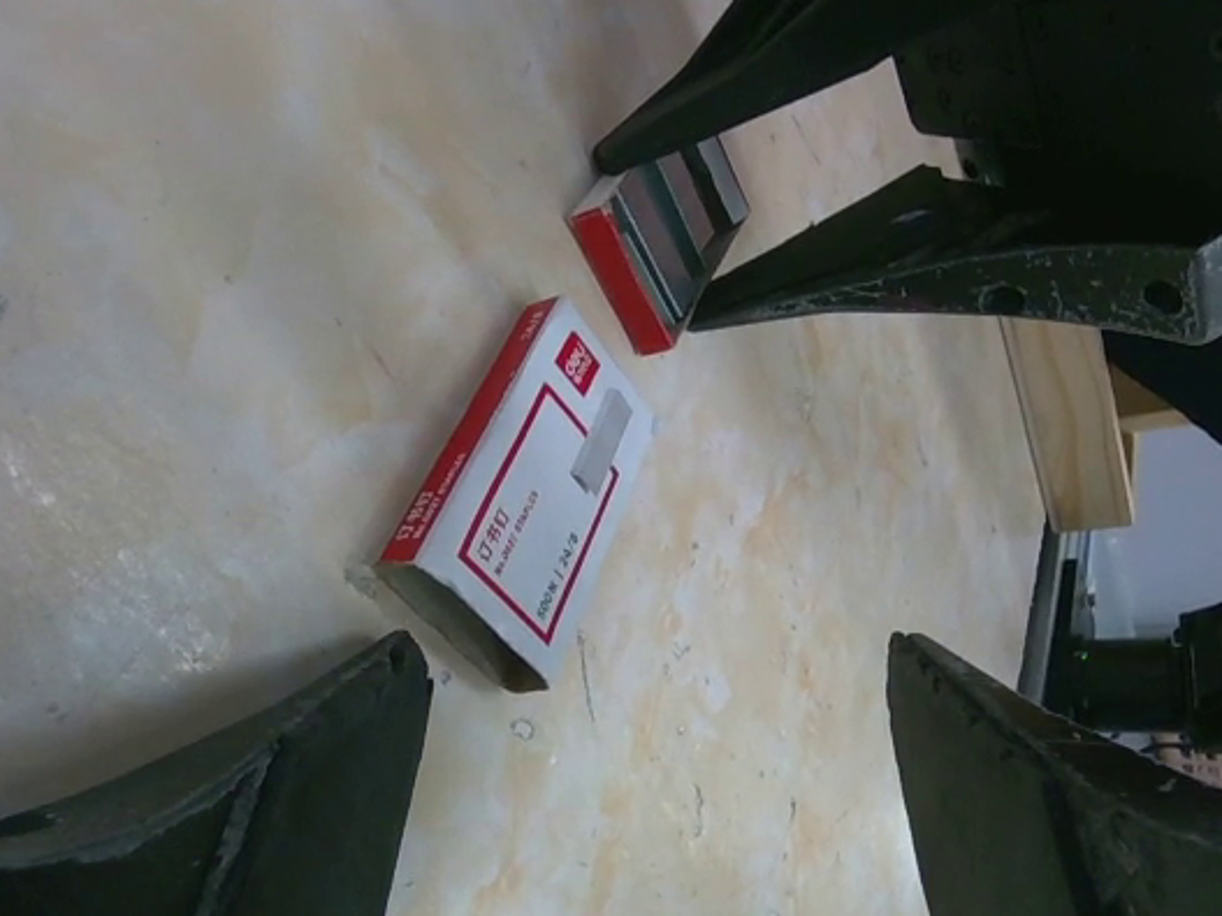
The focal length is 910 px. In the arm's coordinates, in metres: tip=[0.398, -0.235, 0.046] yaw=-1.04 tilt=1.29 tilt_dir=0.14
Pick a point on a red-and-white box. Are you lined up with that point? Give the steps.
Red-and-white box: at (495, 553)
Going straight down, the gripper lands at: (550, 666)
Error right in the picture ≈ -0.015 m
Error up in the picture ≈ 0.018 m
Picture right, in the arm's axes = (cos(yaw), sin(yaw)) = (cos(-1.04), sin(-1.04)) = (0.506, -0.862)
Picture up, in the arm's axes = (-sin(yaw), cos(yaw)) = (0.862, 0.506)
Move = error right * picture right + error up * picture up = -0.015 * (0.506, -0.862) + 0.018 * (0.862, 0.506) = (0.008, 0.022) m
Target = tip + move = (0.398, -0.235) + (0.008, 0.022) = (0.406, -0.213) m
Distance to move = sqrt(0.008^2 + 0.022^2) = 0.023 m
Lined up (within 0.02 m)? 0.023 >= 0.02, so no
